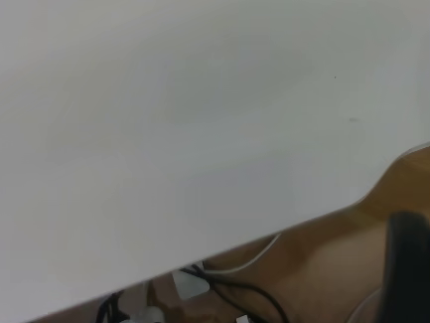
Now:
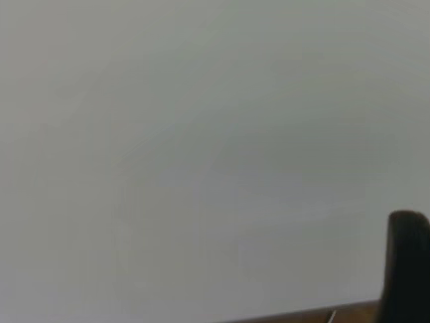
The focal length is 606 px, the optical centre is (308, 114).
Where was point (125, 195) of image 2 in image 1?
[44, 161]
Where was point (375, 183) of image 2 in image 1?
[305, 98]
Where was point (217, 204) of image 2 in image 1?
[146, 151]
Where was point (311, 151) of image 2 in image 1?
[233, 77]
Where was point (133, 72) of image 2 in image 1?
[19, 24]
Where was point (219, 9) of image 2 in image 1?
out of view
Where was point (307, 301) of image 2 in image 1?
[257, 230]
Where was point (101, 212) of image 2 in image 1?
[22, 183]
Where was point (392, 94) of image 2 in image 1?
[307, 0]
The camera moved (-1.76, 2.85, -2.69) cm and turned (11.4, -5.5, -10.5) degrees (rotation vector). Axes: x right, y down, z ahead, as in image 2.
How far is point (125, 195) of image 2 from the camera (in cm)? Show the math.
In image 1: (44, 161)
Lens distortion: small
Corrected for the turn = (44, 161) rotated by (-11.4, 5.5, 10.5) degrees = (89, 237)
Parallax in y = 237 − 195 = 42 px
Pixels from centre = 237 − 114 = 123 px
Depth = (focal length × move down − pixels from centre × move ahead) / parallax = (606 × 2.85 − 123 × (-2.69)) / 42 = (1727.1 − (-330.87)) / 42 = 2057.97 / 42 = 49.0 cm
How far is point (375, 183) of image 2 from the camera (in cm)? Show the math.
In image 1: (305, 98)
Lens distortion: small
Corrected for the turn = (305, 98) rotated by (-11.4, 5.5, 10.5) degrees = (355, 224)
Parallax in y = 224 − 183 = 41 px
Pixels from centre = 224 − 114 = 110 px
Depth = (focal length × move down − pixels from centre × move ahead) / parallax = (606 × 2.85 − 110 × (-2.69)) / 41 = (1727.1 − (-295.9)) / 41 = 2023 / 41 = 49.3 cm
